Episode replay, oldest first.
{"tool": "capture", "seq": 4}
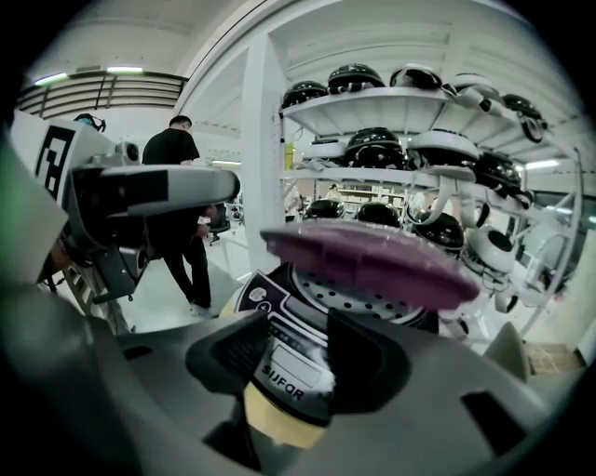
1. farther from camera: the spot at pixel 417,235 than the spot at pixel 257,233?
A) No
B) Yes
A) No
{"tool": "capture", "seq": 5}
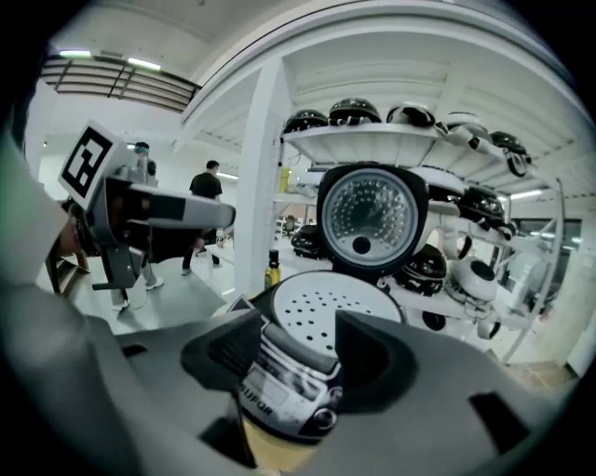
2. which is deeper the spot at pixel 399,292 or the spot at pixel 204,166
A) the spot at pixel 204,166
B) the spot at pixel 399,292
A) the spot at pixel 204,166
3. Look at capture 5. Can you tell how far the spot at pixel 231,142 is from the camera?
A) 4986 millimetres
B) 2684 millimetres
B) 2684 millimetres
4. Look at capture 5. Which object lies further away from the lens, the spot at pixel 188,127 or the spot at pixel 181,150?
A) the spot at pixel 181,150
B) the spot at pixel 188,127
A) the spot at pixel 181,150
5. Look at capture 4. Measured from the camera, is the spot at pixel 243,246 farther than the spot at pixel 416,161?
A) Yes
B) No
A) Yes
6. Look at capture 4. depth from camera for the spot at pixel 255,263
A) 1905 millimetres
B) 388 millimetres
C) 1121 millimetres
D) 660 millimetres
C) 1121 millimetres
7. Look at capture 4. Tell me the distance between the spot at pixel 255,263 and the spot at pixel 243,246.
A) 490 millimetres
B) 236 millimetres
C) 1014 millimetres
A) 490 millimetres
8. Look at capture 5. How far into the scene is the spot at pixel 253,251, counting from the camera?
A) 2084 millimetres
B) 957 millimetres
B) 957 millimetres
